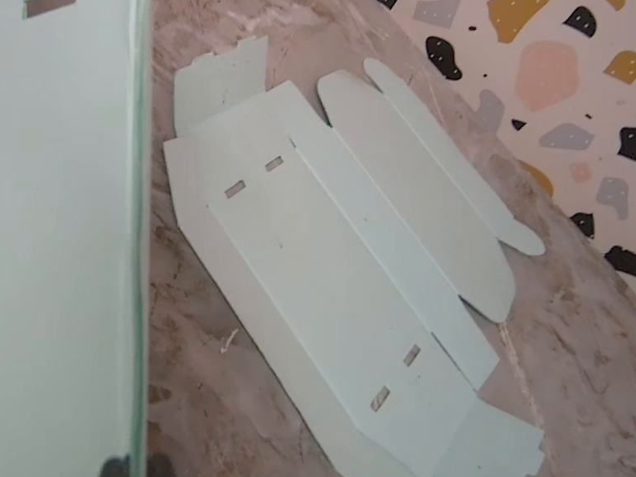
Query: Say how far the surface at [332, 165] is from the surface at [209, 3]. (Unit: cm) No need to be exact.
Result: 15
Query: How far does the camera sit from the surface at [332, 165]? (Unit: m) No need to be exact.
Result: 0.43
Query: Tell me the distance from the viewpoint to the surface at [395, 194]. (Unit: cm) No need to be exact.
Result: 46
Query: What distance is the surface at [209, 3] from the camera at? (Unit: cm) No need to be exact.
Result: 42
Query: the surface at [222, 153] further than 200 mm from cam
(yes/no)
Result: yes
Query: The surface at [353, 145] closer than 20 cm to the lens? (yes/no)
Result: no
